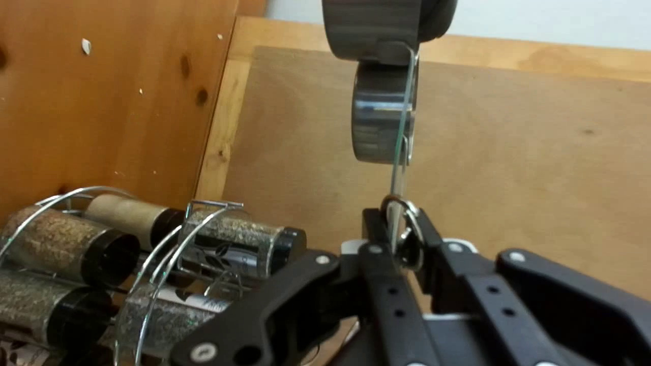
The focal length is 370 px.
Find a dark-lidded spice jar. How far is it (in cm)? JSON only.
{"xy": [64, 244], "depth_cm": 27.0}
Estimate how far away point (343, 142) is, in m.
0.516
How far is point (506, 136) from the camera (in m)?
0.487
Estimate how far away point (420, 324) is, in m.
0.084
